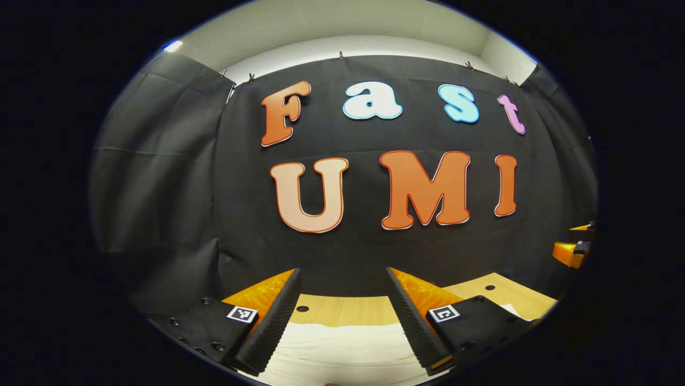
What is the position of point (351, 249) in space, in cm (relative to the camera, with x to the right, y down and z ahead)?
(3.9, 23.7, 62.8)

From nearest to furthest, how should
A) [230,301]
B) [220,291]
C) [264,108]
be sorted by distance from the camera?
[230,301], [220,291], [264,108]

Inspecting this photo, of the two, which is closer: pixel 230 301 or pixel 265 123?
pixel 230 301

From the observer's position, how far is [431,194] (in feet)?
1.814

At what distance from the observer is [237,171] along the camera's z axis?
65.4 cm

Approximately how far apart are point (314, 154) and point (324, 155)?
0.126 ft

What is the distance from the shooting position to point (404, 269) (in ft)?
1.980

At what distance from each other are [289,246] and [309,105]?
70.0cm

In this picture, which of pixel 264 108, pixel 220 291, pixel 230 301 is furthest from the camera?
pixel 264 108

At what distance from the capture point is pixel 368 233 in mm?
611

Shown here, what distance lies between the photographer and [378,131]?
58.2cm

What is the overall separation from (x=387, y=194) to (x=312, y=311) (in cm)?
62.6

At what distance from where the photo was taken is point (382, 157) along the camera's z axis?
57.7 cm

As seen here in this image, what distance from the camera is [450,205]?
542 mm

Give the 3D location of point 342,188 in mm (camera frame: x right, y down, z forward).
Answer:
(1, -26, 614)

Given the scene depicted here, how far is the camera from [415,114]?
0.553m

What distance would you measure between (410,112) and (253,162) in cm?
70.1

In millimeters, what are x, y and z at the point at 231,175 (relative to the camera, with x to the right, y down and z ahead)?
(-499, -103, 648)

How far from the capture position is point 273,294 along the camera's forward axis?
9.2cm

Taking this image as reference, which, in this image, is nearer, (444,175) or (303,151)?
(444,175)

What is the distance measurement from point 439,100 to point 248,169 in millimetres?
901

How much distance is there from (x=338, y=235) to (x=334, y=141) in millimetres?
404

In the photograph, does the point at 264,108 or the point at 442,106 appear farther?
the point at 264,108
